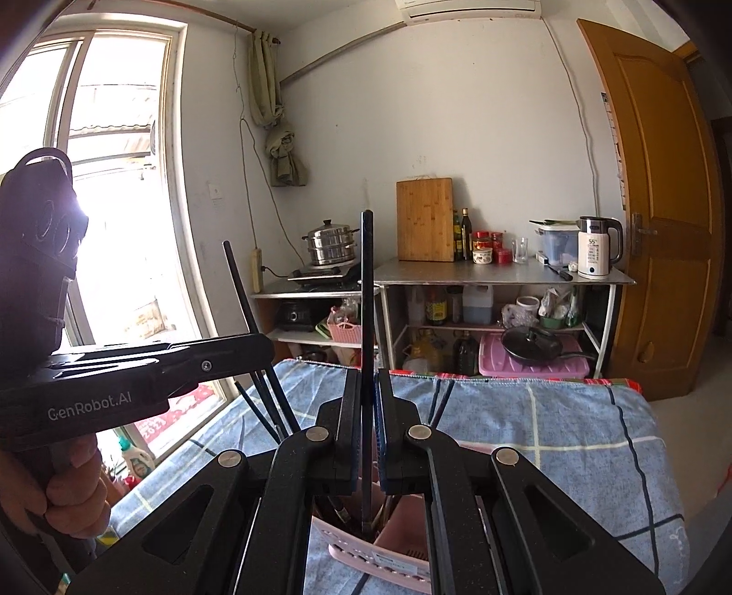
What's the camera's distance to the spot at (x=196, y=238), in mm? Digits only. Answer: 1141
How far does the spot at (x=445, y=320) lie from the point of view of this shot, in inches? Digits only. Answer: 58.2
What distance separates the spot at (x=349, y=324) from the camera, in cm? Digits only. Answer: 129.8
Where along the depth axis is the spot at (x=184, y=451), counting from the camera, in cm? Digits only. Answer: 37.1
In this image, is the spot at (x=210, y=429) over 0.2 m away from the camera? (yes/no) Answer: yes
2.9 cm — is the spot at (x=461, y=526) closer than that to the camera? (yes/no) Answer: no
